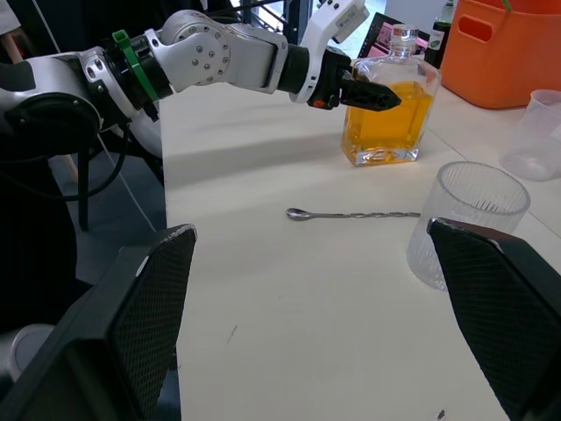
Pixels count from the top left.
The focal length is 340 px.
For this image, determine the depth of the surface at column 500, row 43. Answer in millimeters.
521 mm
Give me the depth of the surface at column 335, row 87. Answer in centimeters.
35.9 cm
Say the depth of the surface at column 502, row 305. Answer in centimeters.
7.1 cm
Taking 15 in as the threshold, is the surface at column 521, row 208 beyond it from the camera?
No
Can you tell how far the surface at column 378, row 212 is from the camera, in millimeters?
376 mm
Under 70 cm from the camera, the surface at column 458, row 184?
Yes
